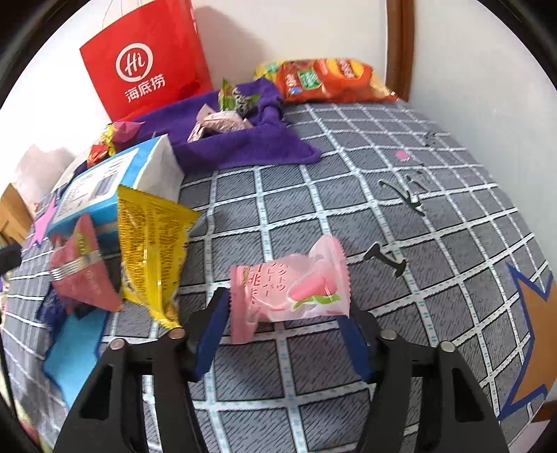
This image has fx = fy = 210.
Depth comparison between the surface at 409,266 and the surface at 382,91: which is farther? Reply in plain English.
It's the surface at 382,91.
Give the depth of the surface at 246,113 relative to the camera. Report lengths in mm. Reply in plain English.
I'd estimate 264 millimetres.
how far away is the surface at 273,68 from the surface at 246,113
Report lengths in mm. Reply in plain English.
It's about 156 millimetres.
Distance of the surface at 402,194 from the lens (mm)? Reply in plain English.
It's 159 millimetres away.
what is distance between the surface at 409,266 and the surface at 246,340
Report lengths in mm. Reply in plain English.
Best guess: 111 millimetres.
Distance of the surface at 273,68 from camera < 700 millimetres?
Yes.
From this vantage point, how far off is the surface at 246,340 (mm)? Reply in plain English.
Its depth is about 105 millimetres.
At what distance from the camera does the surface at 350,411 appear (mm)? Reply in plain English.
The surface at 350,411 sits about 78 millimetres away.
